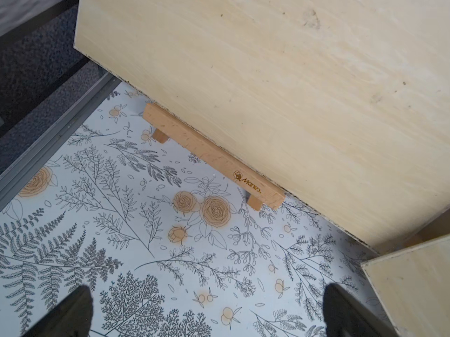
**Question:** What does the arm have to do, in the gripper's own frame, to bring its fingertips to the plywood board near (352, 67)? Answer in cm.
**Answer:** right: 13.1cm, then up: 6.2cm, then forward: 16.0cm

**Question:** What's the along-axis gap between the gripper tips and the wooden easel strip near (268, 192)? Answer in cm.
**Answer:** around 15.9cm

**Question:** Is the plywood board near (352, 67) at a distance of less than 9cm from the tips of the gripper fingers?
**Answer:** no

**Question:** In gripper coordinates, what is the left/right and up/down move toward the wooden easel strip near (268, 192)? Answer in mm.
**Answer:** right: 71mm, then down: 63mm

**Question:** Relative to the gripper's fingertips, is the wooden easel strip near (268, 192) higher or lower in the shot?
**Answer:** higher

